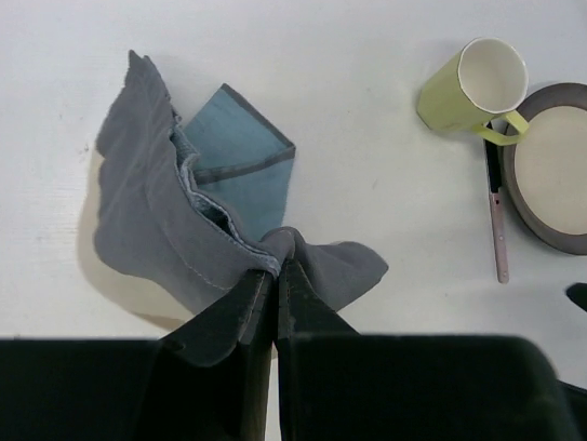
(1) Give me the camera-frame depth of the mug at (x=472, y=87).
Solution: 44.7 cm
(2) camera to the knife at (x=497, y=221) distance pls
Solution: 53.3 cm
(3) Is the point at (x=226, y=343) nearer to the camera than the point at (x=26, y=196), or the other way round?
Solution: The point at (x=226, y=343)
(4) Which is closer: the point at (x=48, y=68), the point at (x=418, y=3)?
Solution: The point at (x=48, y=68)
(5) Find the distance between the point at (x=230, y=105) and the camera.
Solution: 47.7 cm
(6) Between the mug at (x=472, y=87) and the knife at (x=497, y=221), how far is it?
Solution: 18.1 cm
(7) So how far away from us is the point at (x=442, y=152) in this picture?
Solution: 52.9 cm
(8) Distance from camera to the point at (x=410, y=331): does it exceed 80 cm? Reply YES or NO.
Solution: NO
